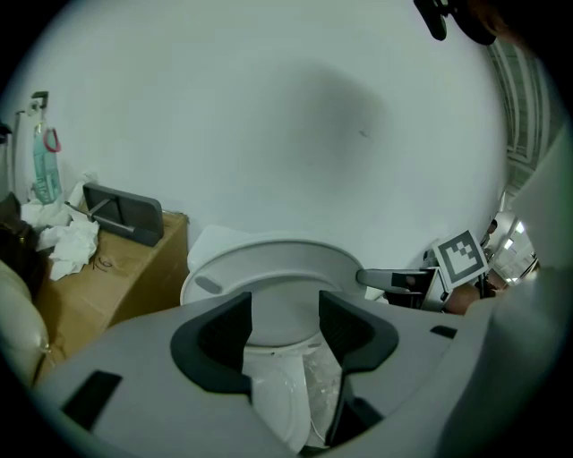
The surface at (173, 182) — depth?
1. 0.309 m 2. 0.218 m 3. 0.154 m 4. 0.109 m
1
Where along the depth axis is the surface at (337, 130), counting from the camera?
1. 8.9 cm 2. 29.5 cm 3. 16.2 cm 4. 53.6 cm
2
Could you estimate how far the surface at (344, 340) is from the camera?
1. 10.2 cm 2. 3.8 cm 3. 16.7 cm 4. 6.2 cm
4
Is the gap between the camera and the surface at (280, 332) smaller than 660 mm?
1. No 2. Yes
2
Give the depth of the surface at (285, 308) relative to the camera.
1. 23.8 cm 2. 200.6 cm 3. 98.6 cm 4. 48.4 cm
1
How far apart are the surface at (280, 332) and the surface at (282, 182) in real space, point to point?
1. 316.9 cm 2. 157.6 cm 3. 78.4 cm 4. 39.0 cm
4
